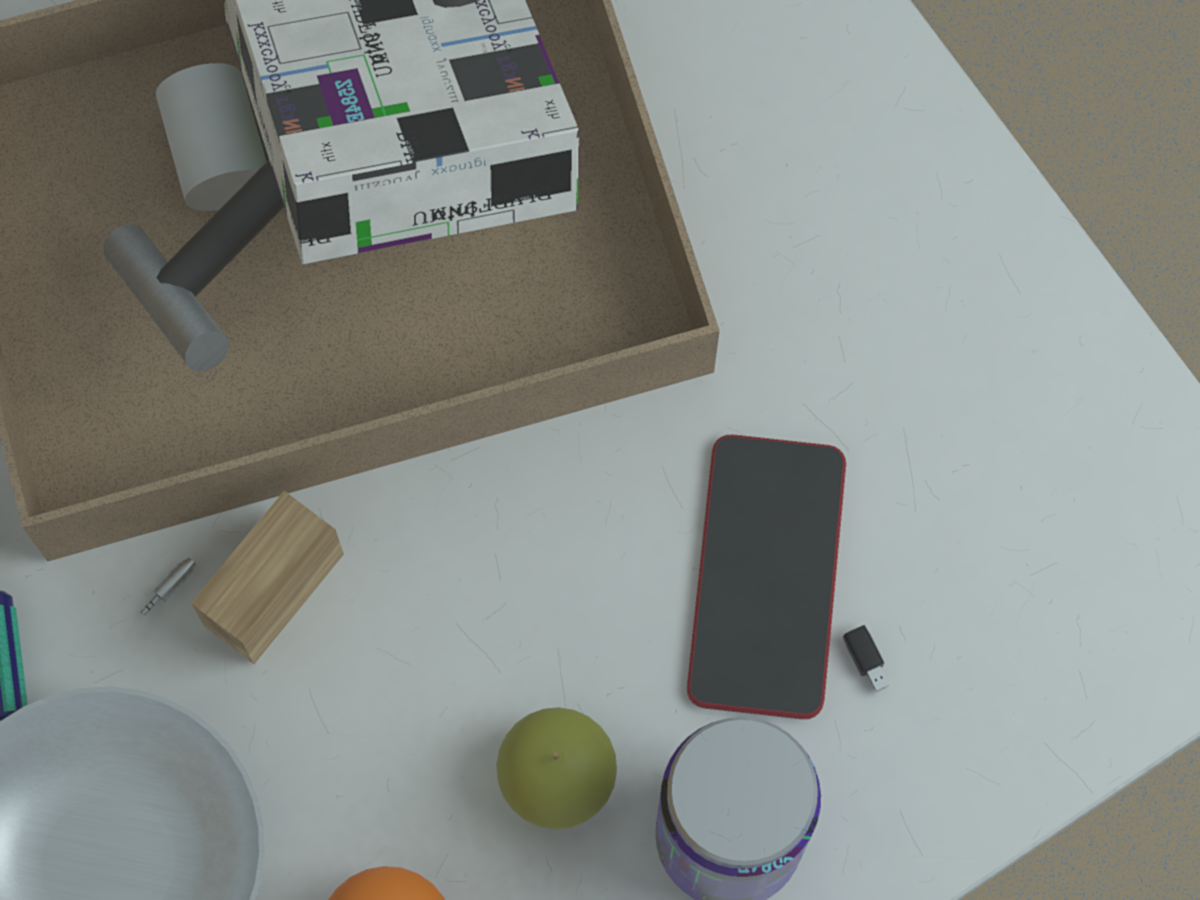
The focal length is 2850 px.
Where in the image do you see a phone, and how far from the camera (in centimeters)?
[767,577], 162.0 centimeters

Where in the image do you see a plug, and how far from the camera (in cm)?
(866,656), 160.2 cm

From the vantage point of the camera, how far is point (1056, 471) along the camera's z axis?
1647 mm

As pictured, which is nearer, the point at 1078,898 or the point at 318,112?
the point at 318,112

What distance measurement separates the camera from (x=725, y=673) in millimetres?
1604

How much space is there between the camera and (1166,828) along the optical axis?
2.402m

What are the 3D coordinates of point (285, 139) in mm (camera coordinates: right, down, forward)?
(-167, -165, 1508)

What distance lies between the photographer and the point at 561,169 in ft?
5.035

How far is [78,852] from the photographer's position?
62.11 inches

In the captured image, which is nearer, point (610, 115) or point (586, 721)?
point (586, 721)

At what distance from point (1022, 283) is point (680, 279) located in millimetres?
204

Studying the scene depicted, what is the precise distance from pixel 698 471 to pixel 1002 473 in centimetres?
17.6

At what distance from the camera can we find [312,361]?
166.2 cm

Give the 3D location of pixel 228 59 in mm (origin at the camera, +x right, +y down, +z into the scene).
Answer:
(-224, -236, 1717)

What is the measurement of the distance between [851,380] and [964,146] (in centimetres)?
16.4

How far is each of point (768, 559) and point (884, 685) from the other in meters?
0.098

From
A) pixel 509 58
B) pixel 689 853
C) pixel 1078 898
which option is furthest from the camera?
pixel 1078 898

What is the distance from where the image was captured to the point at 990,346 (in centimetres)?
166.9

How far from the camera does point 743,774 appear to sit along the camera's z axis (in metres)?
1.448
